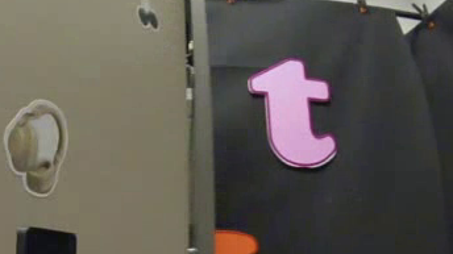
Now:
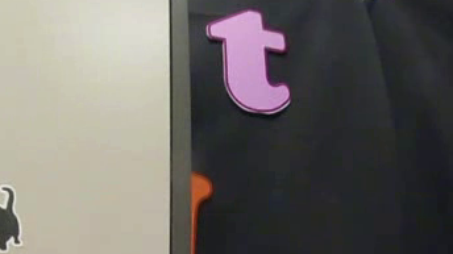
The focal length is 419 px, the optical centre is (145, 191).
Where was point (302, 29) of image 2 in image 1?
[344, 75]
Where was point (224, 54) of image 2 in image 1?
[267, 108]
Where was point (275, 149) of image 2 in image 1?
[321, 204]
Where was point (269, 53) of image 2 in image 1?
[312, 103]
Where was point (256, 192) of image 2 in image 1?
[301, 249]
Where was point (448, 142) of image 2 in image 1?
out of view
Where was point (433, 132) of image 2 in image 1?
out of view
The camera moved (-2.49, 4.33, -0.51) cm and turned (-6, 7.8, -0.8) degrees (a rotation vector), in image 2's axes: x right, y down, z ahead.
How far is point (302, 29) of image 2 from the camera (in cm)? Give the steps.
Match in image 1: (344, 75)
Lens distortion: too large to triangulate
Estimated depth ≈ 83.9 cm
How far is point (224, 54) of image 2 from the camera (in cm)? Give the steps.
Match in image 1: (267, 108)
Lens distortion: too large to triangulate
Estimated depth ≈ 81.5 cm
